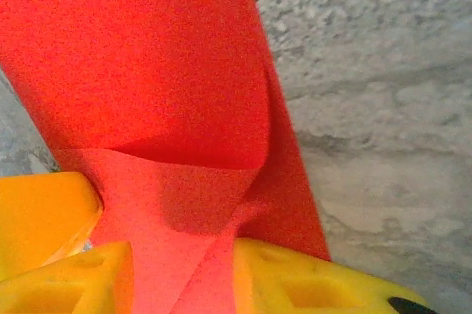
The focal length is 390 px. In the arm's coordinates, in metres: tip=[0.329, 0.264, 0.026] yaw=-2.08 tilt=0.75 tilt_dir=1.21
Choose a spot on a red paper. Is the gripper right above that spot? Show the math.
Red paper: pixel (109, 20)
Going straight down, the gripper lands at: (207, 236)
Offset right in the picture ≈ -0.027 m
Offset up in the picture ≈ 0.051 m
Picture right, in the arm's axes = (cos(yaw), sin(yaw)) = (cos(-2.08), sin(-2.08)) = (-0.487, -0.873)
Picture up, in the arm's axes = (-sin(yaw), cos(yaw)) = (0.873, -0.487)
Move = offset right · picture right + offset up · picture up = -0.027 · (-0.487, -0.873) + 0.051 · (0.873, -0.487) = (0.058, -0.001) m
New position = tip + move = (0.329, 0.264) + (0.058, -0.001) = (0.387, 0.263) m
Length of the move = √(0.058² + (-0.001)²) = 0.058 m
Lined up (within 0.02 m)? 0.058 ≥ 0.02, so no
